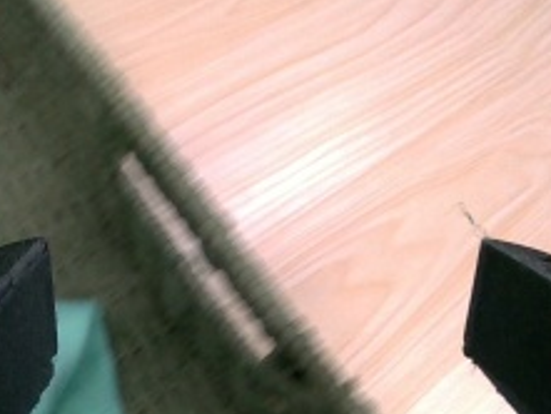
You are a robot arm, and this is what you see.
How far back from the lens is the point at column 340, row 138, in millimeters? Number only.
308
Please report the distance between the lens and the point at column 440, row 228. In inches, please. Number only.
11.6
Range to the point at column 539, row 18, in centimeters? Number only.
39.4
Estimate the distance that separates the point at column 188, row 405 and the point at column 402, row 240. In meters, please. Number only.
0.137
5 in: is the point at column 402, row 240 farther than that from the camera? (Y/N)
Y
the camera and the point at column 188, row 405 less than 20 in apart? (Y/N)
Y
